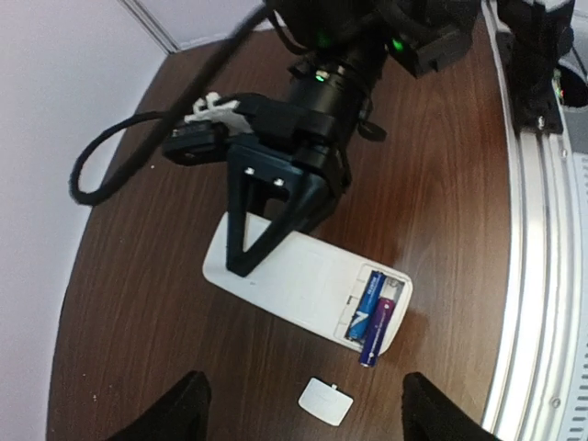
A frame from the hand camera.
(1) How far does the hand have to reach forward to get level with the remote control? Answer in millimeters. Use a full sentence.
Solution: The along-axis distance from the fingertips to the remote control works out to 97 mm.
(2) For alignment with the remote control, what lateral step should the arm take? Answer in millimeters. Use a full sentence.
Solution: The lateral offset of the remote control from the gripper fingertips is 8 mm to the left.
